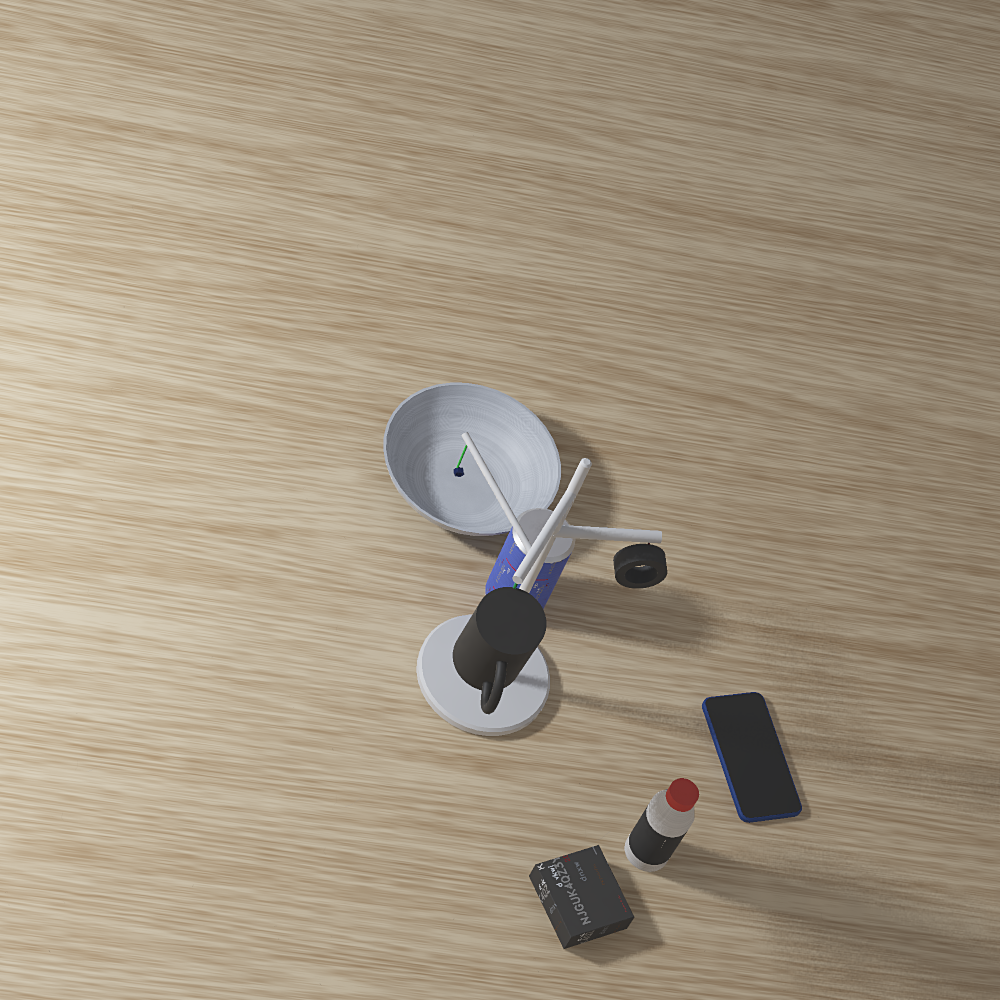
Taking depth into account, what's the distance between the mug at column 498, row 642 and the bottle at column 662, row 826, in feet? Use a full sentence.
The straight-line distance between the mug at column 498, row 642 and the bottle at column 662, row 826 is 1.0 feet.
Measure the point at column 366, row 507 to the bowl at column 438, row 448, straight line. [feet] Use a full sentence.
The vector from the point at column 366, row 507 to the bowl at column 438, row 448 has a length of 0.4 feet.
Which has the lower depth value, the mug at column 498, row 642 or the bowl at column 438, row 448? Use a full sentence.
Between the mug at column 498, row 642 and the bowl at column 438, row 448, the one that comes first in depth is the mug.
